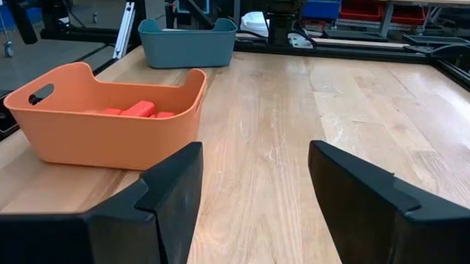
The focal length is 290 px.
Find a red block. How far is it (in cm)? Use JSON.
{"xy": [142, 109], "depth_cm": 38.9}
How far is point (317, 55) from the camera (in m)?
0.725
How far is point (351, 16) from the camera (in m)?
3.603
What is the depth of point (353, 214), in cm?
7.6
